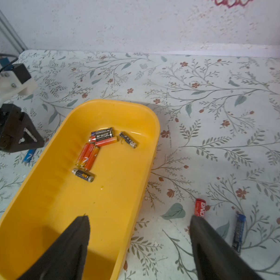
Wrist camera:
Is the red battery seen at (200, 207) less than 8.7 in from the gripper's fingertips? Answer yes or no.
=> yes
